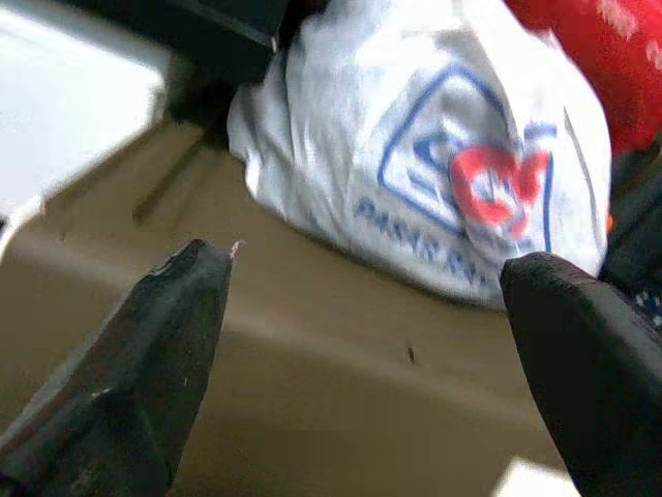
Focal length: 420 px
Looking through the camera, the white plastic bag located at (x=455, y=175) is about 28.9 centimeters away.
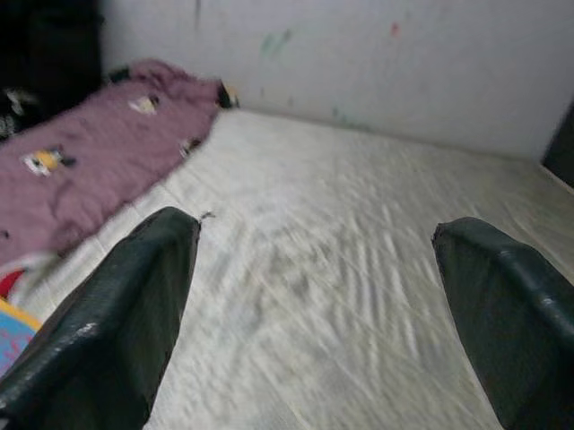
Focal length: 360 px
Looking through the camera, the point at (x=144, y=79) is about 139.5 centimeters away.
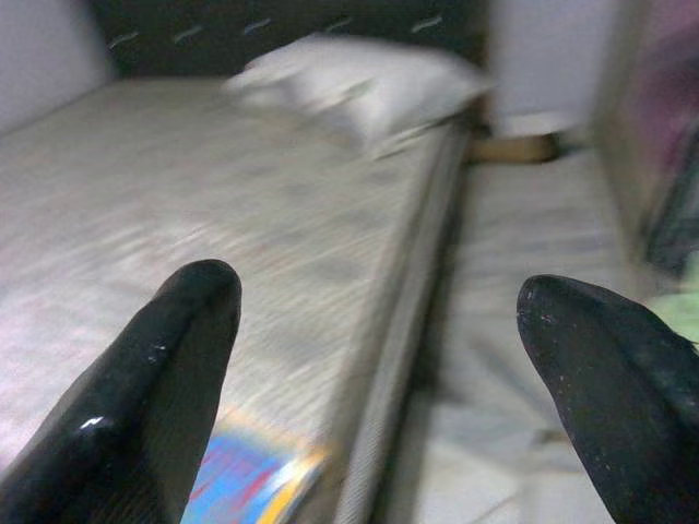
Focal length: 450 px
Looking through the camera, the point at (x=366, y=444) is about 53.0 centimeters away.
